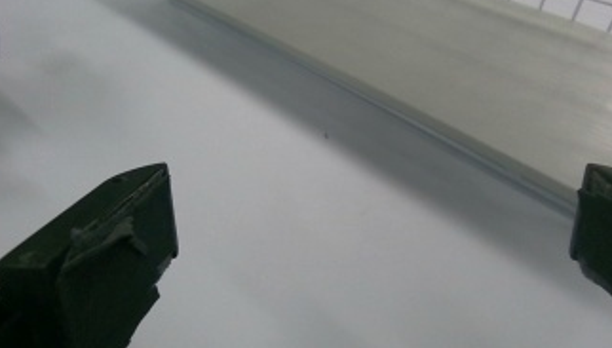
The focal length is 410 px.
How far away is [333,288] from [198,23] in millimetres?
260

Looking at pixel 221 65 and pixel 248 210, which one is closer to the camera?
pixel 248 210

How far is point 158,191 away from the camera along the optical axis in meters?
0.09

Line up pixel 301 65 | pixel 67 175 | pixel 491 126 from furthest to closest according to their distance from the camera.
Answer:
1. pixel 301 65
2. pixel 67 175
3. pixel 491 126

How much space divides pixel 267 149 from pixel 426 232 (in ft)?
0.35

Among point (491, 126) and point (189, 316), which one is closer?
point (189, 316)

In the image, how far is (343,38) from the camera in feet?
0.96

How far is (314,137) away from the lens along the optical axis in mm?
252

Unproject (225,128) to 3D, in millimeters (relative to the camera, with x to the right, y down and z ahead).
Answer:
(-51, -29, 266)

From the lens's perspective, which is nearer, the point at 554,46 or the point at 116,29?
the point at 554,46

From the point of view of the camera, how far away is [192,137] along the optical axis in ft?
0.86

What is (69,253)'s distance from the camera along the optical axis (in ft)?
0.21

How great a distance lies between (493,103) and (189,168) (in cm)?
18.3

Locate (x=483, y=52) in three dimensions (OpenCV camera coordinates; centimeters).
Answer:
(12.1, -8.2, 26.8)

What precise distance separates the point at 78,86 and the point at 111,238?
28.1cm

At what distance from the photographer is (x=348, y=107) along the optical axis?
266mm

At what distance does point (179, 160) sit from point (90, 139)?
0.216 ft

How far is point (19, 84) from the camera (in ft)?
1.03

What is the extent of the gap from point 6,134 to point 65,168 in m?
0.06

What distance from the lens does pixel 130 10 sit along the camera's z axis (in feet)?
1.23

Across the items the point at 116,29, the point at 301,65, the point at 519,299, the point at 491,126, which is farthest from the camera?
the point at 116,29

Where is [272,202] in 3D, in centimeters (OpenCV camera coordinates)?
(-1.7, 1.5, 22.5)

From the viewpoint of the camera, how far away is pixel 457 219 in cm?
20.7
